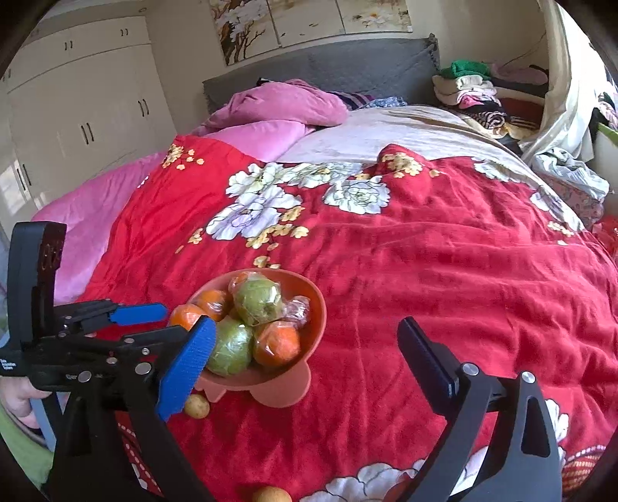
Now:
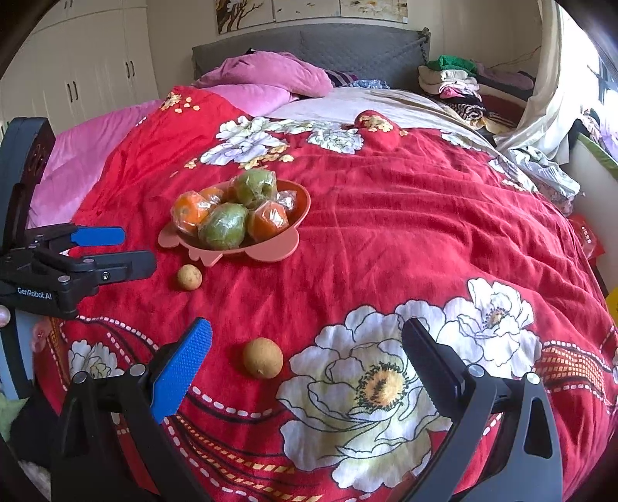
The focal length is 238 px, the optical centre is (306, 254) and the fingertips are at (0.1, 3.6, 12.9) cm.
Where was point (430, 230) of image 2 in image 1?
[472, 343]
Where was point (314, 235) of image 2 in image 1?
[330, 366]
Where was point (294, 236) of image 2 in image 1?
[304, 375]
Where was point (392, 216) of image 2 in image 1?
[427, 327]
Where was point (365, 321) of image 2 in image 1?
[379, 476]
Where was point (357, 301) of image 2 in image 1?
[373, 458]
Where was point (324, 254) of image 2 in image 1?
[341, 397]
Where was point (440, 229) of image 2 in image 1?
[483, 338]
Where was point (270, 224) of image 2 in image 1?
[276, 357]
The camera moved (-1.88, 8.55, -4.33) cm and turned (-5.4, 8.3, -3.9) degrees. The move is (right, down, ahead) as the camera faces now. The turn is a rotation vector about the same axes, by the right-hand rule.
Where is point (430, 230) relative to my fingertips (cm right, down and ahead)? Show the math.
Match in image 1: (472, 343)
Lens distortion: too large to triangulate
Depth by eye ≈ 20.7 cm
Right of the camera ≈ 12.0 cm
Down from the camera ≈ -2.3 cm
From the fingertips = (right, down, depth) − fingertips = (12.0, -2.3, 20.7) − (0.1, 3.6, 12.9) = (11.9, -5.9, 7.8) cm
Between the fingers? no
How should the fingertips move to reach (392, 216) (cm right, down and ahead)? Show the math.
Match in image 1: (427, 327)
Lens distortion: too large to triangulate
Depth by eye ≈ 22.2 cm
Right of the camera ≈ 8.5 cm
Down from the camera ≈ -3.8 cm
From the fingertips = (right, down, depth) − fingertips = (8.5, -3.8, 22.2) − (0.1, 3.6, 12.9) = (8.4, -7.4, 9.3) cm
Between the fingers? no
